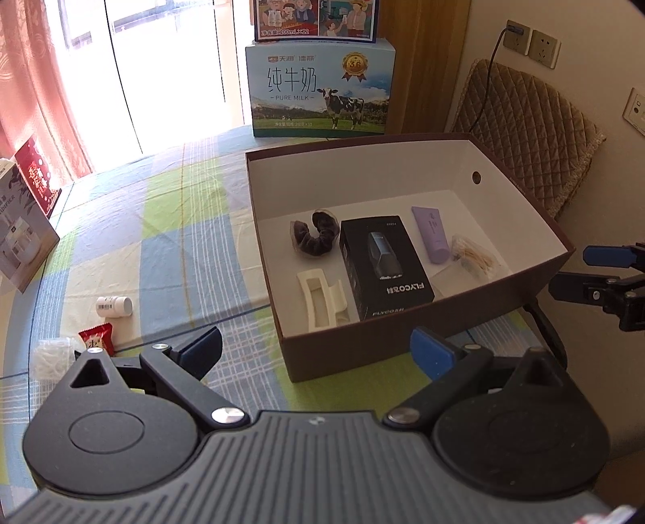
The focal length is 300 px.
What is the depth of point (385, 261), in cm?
32.7
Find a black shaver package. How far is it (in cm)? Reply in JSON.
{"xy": [386, 273], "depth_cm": 31.6}
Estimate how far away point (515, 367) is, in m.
0.08
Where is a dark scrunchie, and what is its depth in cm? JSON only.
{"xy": [325, 222], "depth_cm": 36.8}
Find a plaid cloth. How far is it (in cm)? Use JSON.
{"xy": [160, 230], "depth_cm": 41.6}
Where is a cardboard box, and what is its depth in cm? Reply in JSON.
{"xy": [375, 175], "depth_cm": 41.6}
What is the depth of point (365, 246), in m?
0.34
